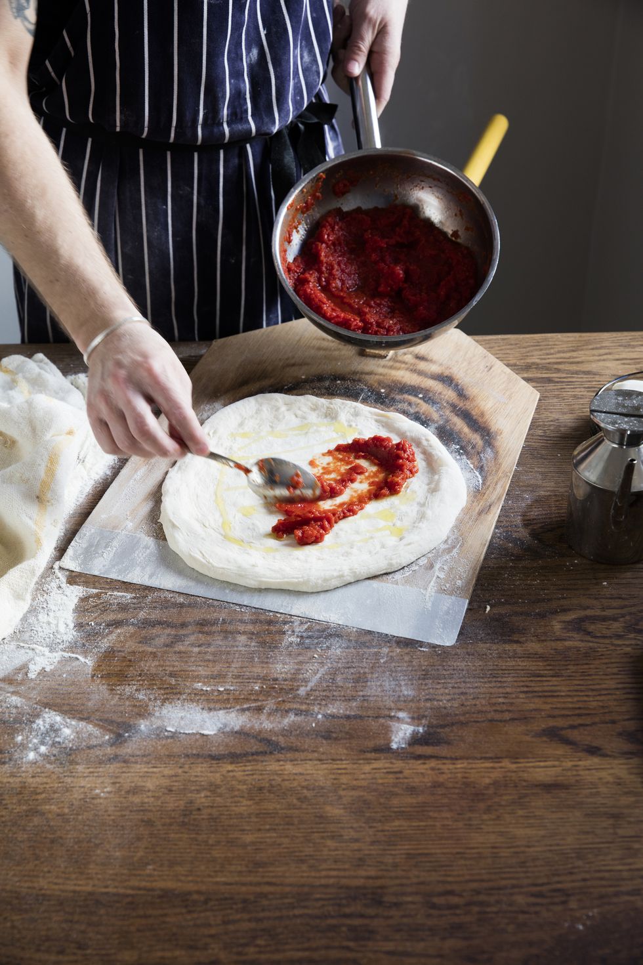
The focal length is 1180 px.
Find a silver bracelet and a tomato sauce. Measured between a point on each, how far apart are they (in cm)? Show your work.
Silver bracelet: at (109, 332), depth ≈ 92.9 cm
Tomato sauce: at (382, 270), depth ≈ 113.5 cm
Offset in the image plane ≈ 24.1 cm
Depth offset = 113.5 - 92.9 = 20.6 cm
Total distance = √(offset in the image plane² + depth offset²) = √(24.1² + 20.6²) = 31.7 cm
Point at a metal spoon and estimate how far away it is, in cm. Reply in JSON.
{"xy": [275, 478], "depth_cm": 103.9}
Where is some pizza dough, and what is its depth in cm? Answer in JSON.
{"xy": [300, 437], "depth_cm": 111.1}
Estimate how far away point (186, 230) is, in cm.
119.4
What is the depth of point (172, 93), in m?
1.081
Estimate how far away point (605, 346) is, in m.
1.213
